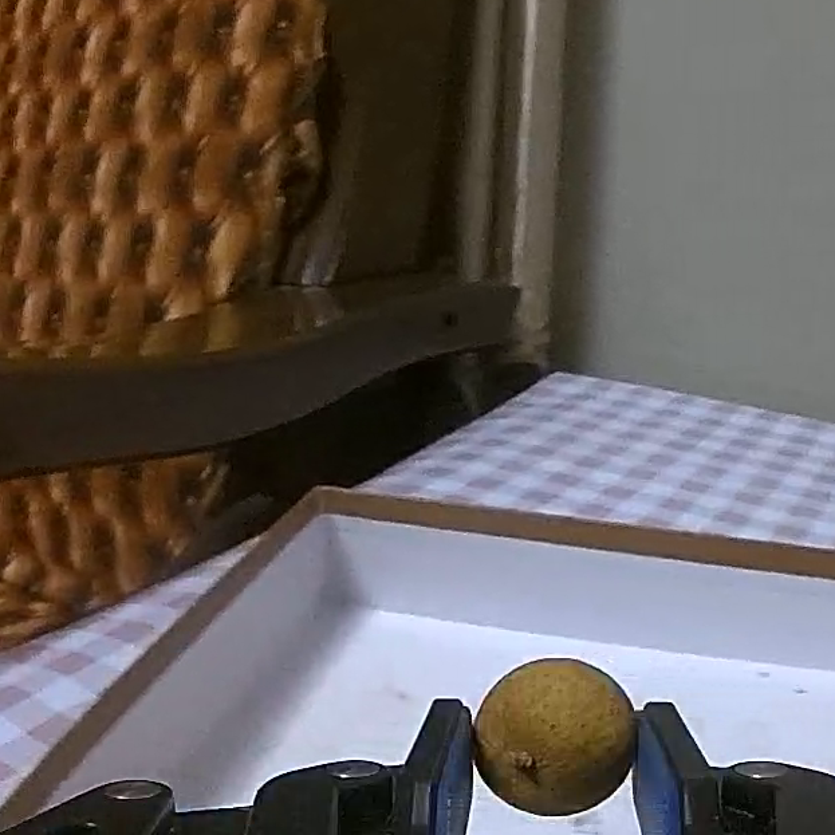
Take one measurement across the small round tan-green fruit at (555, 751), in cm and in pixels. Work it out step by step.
Real size: about 2.3 cm
Opposite edges: (555, 658), (555, 815)
Apparent size = 815 - 658 = 157 px
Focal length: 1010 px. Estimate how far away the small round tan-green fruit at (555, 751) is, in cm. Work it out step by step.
Distance from the camera = focal length * real size / apparent size = 1010 * 2.3 / 157 = 14.8 cm
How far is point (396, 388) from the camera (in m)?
0.611
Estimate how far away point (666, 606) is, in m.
0.334
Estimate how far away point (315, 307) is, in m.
0.524
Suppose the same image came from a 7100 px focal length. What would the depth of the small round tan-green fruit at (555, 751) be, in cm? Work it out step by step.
Distance from the camera = focal length * real size / apparent size = 7100 * 2.3 / 157 = 104.0 cm
